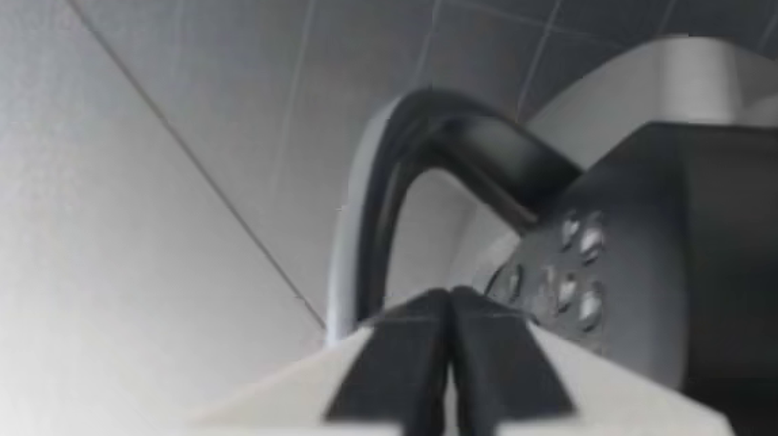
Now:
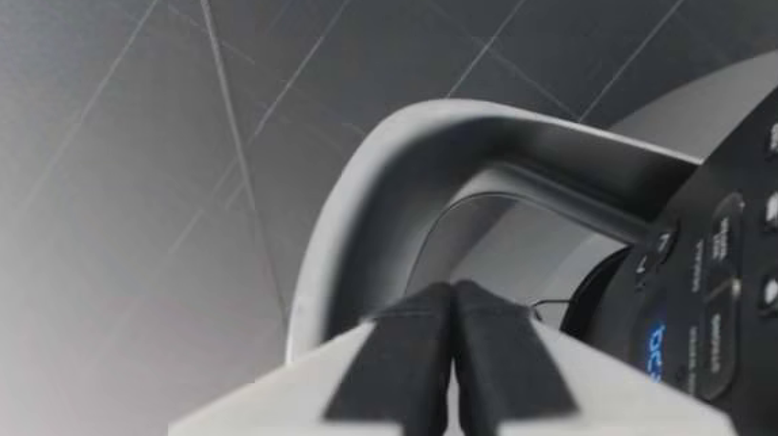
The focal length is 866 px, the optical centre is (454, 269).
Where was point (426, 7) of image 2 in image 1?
[349, 114]
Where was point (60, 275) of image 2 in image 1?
[180, 369]
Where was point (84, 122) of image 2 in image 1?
[154, 269]
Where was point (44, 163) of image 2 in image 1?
[140, 302]
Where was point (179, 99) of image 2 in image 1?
[207, 235]
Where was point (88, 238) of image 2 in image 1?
[188, 341]
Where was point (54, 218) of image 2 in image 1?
[161, 335]
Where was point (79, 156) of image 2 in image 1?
[159, 291]
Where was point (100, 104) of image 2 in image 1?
[159, 255]
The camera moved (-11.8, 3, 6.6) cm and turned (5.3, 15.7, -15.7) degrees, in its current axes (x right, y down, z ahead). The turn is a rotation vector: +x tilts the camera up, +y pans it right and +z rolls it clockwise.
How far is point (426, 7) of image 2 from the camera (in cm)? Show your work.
Match in image 1: (349, 114)
Lens distortion: small
Corrected for the turn = (349, 114) rotated by (-5.3, -15.7, 15.7) degrees = (139, 130)
Shift in x = 139 − 426 = -287 px
Pixels from centre = 139 − 454 = -315 px
Depth = (focal length × move right − pixels from centre × move ahead) ÷ shift = (866 × (-11.8) − (-315) × 6.6) ÷ (-287) = (-10218.8 − (-2079)) ÷ (-287) = -8139.8 ÷ (-287) = 28.4 cm
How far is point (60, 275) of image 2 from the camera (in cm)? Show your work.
Match in image 1: (180, 369)
Lens distortion: small
Corrected for the turn = (180, 369) rotated by (-5.3, -15.7, 15.7) degrees = (-149, 345)
Shift in x = -149 − 60 = -209 px
Pixels from centre = -149 − 454 = -603 px
Depth = (focal length × move right − pixels from centre × move ahead) ÷ shift = (866 × (-11.8) − (-603) × 6.6) ÷ (-209) = (-10218.8 − (-3979.8)) ÷ (-209) = -6239 ÷ (-209) = 29.9 cm
